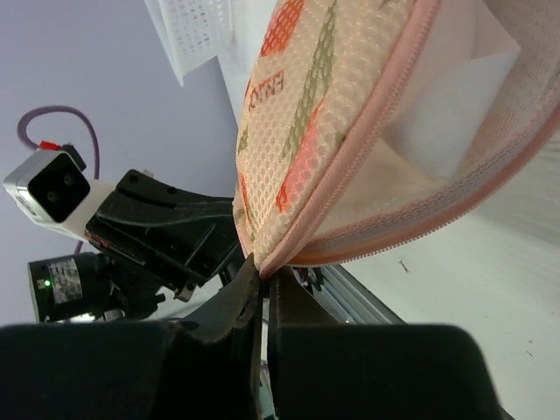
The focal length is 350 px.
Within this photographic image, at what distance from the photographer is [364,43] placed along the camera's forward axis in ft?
0.276

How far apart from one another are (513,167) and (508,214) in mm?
74

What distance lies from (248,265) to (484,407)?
95mm

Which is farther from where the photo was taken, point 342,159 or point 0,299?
point 0,299

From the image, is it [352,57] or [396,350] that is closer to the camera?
[396,350]

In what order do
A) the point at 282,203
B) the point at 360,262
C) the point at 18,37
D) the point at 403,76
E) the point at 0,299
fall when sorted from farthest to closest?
the point at 0,299 > the point at 18,37 > the point at 360,262 > the point at 282,203 > the point at 403,76

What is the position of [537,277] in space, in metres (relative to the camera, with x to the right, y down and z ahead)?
(0.129, 0.033, 0.172)

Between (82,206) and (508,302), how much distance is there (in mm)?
303

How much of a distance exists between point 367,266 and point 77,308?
27.1cm

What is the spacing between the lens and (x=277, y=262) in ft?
0.354

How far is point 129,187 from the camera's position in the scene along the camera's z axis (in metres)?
0.275

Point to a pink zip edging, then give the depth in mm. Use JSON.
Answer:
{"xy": [411, 231], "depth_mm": 116}

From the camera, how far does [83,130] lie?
2.355 ft

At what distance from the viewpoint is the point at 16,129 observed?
676 millimetres

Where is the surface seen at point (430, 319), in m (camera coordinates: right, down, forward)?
(0.120, 0.087, 0.278)

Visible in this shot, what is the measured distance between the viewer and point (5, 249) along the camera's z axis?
2.329ft

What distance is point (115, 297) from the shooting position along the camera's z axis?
0.321 m

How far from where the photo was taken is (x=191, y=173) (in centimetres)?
82.6
